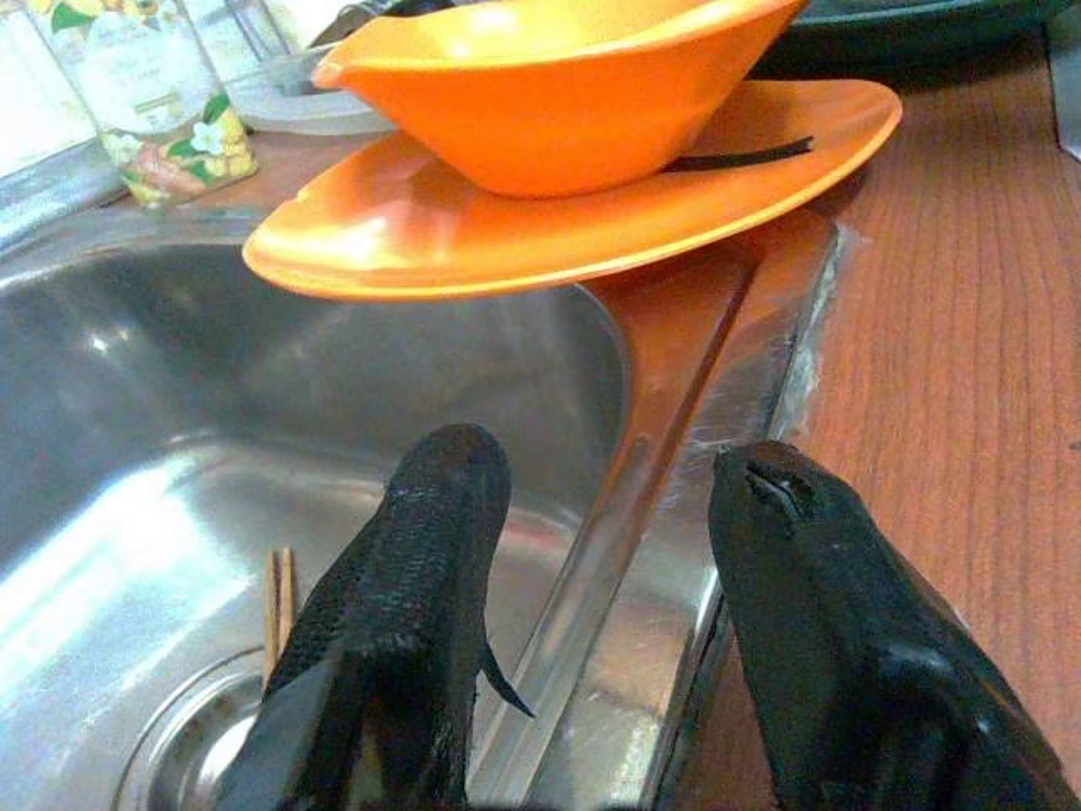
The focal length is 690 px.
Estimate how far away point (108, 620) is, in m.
0.365
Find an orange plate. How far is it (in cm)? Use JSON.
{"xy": [389, 227], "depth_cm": 25.3}
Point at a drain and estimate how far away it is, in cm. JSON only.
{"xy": [193, 735], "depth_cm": 31.5}
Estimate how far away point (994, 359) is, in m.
0.161
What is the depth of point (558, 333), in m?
0.238
